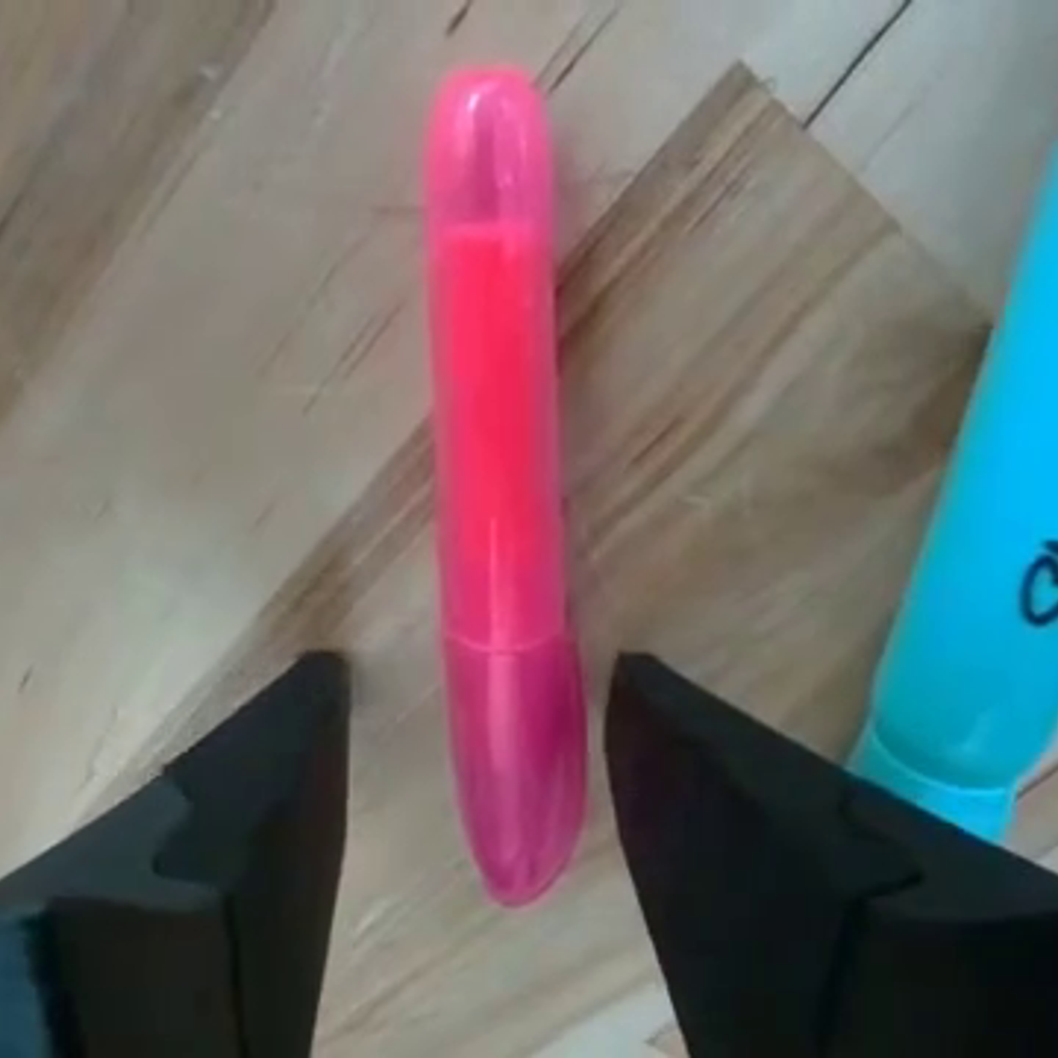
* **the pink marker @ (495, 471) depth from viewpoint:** 8 centimeters
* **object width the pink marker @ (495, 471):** 1 centimeter
